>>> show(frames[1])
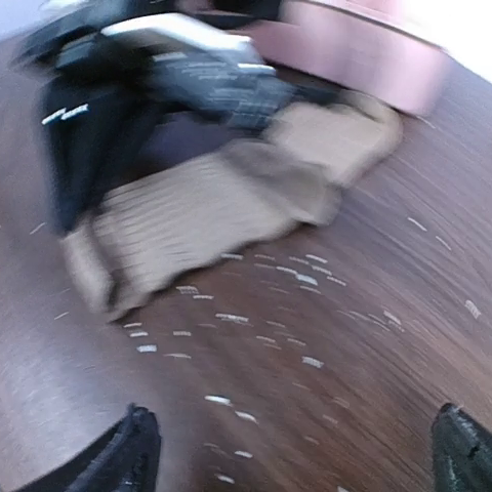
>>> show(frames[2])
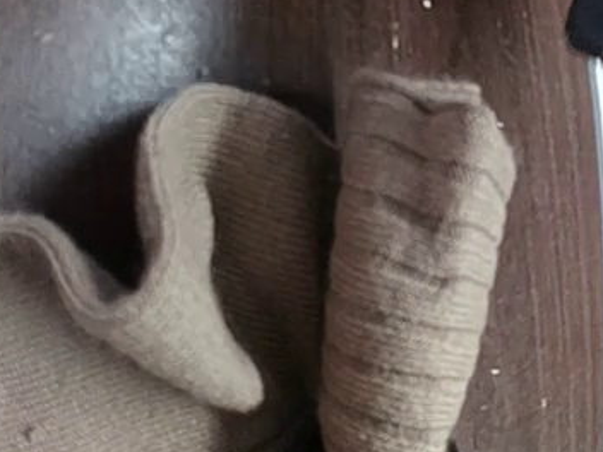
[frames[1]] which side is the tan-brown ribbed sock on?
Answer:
Left
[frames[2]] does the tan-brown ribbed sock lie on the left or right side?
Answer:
Right
